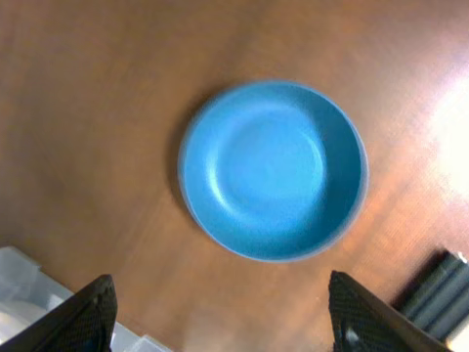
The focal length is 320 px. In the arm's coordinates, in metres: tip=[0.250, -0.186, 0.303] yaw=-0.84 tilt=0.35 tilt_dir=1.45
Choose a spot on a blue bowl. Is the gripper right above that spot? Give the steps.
Blue bowl: at (273, 162)
Spot straight below the gripper: (276, 163)
Error right in the picture ~ -0.004 m
Error up in the picture ~ 0.001 m
Picture right, in the arm's axes = (cos(yaw), sin(yaw)) = (cos(-0.84), sin(-0.84)) = (0.667, -0.745)
Picture up, in the arm's axes = (-sin(yaw), cos(yaw)) = (0.745, 0.667)
Move = error right * picture right + error up * picture up = -0.004 * (0.667, -0.745) + 0.001 * (0.745, 0.667) = (-0.002, 0.004) m
Goal = tip + move = (0.250, -0.186) + (-0.002, 0.004) = (0.248, -0.182) m
Length of the move = sqrt((-0.002)**2 + 0.004**2) = 0.004 m
Lined up (within 0.02 m)? 0.004 < 0.02, so yes
